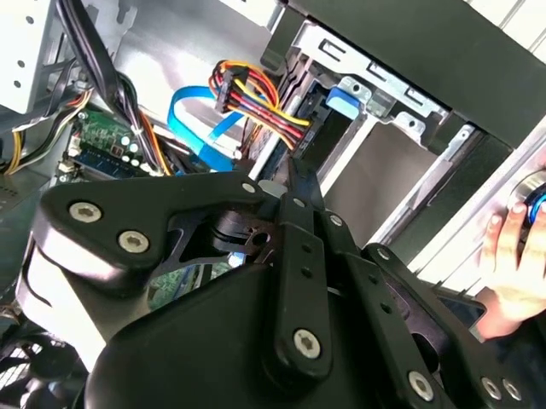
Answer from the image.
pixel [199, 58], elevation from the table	0.000 m
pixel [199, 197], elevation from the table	0.241 m
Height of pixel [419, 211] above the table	0.173 m
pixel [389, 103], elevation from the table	0.159 m
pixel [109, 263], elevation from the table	0.274 m
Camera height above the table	0.328 m
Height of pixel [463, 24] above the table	0.174 m
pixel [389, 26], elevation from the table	0.173 m
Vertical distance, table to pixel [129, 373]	0.293 m
